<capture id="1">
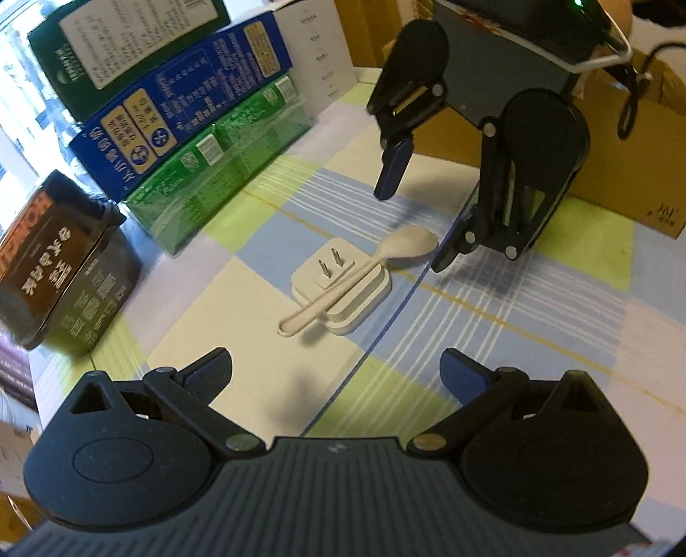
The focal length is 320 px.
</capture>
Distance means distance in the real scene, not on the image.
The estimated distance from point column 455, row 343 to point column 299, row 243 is 169 mm.
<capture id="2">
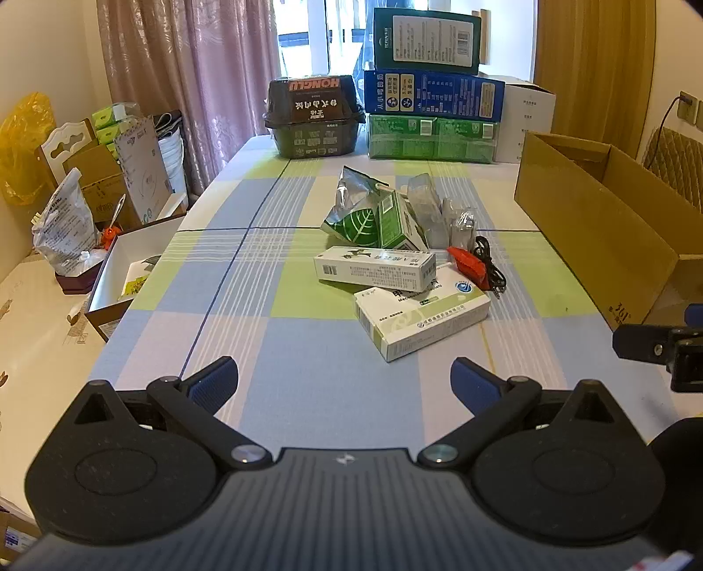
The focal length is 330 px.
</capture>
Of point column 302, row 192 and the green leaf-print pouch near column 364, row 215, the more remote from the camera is point column 302, row 192.
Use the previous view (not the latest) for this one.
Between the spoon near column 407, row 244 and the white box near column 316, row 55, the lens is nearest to the spoon.
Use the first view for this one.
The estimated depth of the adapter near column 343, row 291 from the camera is 222 mm.
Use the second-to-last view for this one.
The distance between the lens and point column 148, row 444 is 53 mm.
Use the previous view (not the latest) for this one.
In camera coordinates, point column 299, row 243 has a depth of 302 mm.
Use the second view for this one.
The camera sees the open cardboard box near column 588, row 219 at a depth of 314 mm.
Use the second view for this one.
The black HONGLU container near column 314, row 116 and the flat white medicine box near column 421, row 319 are 470 mm apart.
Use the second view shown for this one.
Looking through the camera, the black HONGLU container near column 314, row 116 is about 575 mm away.
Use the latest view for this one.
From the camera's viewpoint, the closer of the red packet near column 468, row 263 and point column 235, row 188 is the red packet near column 468, row 263.
